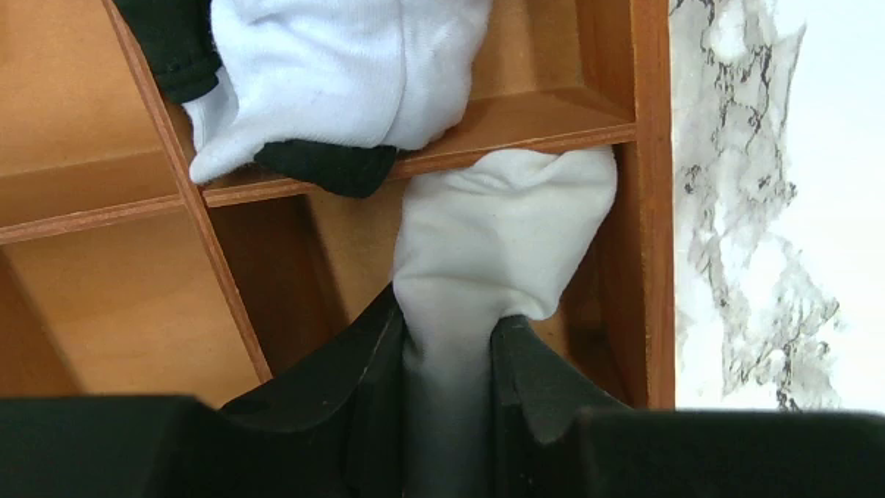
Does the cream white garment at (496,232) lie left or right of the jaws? From what I can see, right.
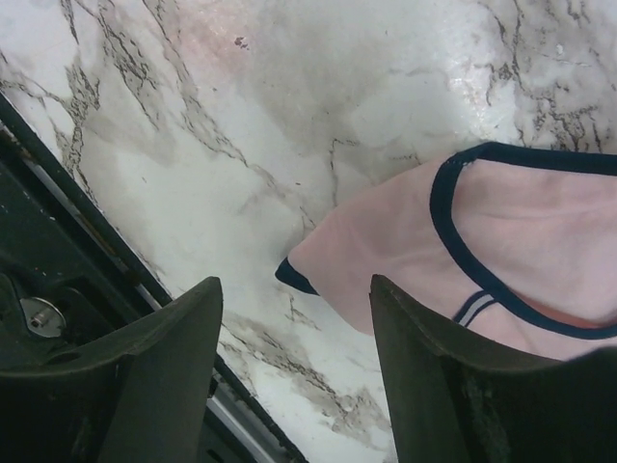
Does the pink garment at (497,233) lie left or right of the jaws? From what I can see, right.
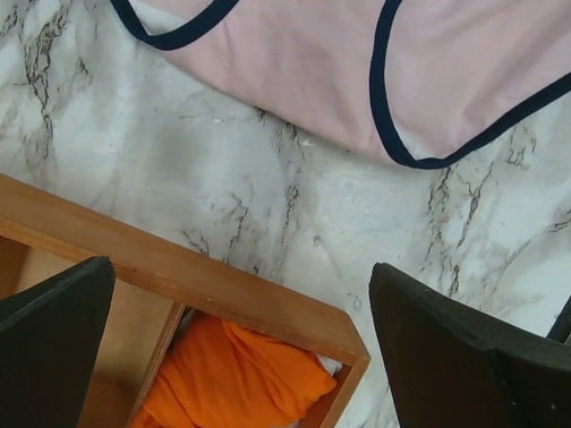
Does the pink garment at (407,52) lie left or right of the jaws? From what I can see, right.
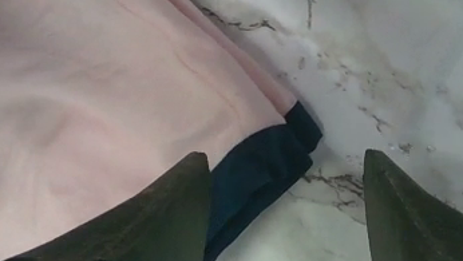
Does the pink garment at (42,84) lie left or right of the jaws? From what I can see, left.
